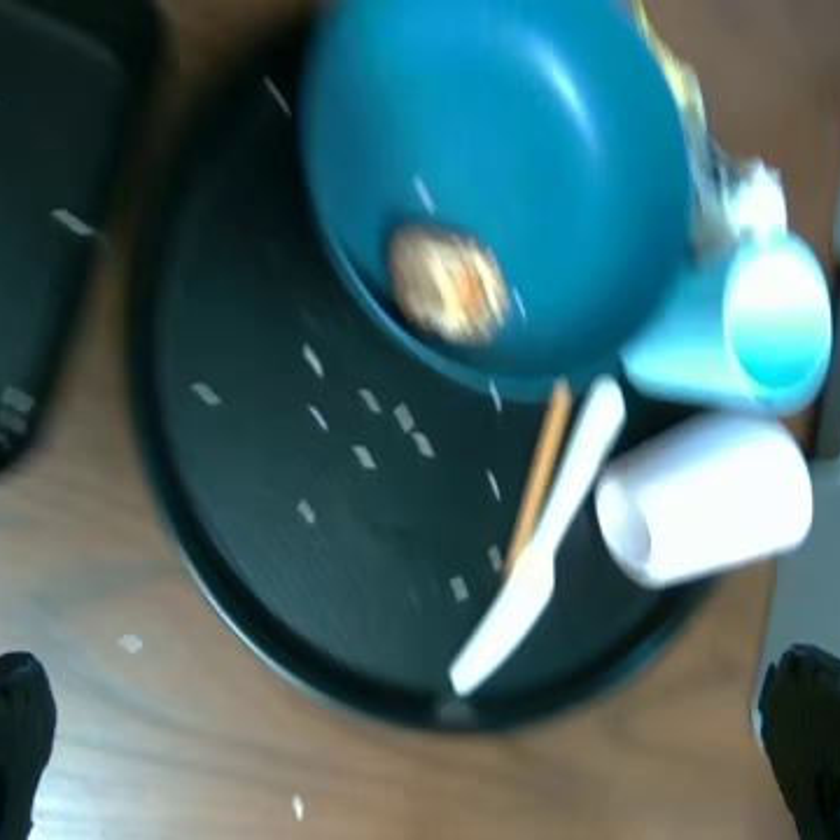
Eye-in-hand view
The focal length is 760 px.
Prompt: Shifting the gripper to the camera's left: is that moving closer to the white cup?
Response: No

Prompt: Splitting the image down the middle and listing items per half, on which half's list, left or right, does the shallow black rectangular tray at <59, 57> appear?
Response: Left

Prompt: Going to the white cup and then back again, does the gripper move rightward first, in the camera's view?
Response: Yes

